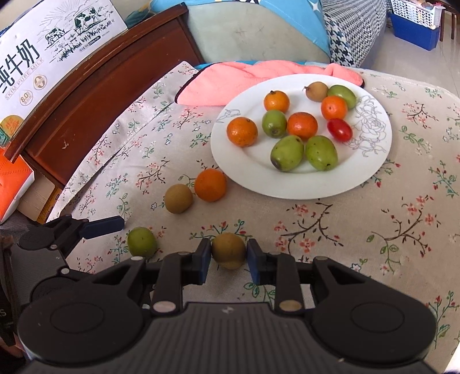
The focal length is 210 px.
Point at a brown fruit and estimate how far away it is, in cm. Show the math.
Location: (228, 250)
Edge pixels: (228, 232), (228, 269)
Apparent size = 269 − 232 = 37 px
True size ≈ 2.5 cm
Distance = focal length × true size ÷ apparent size = 210 × 2.5 ÷ 37 = 14.2 cm
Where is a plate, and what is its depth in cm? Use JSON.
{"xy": [287, 187], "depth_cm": 17.6}
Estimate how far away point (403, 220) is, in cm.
13.2
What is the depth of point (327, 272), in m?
0.073
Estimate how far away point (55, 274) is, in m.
0.118
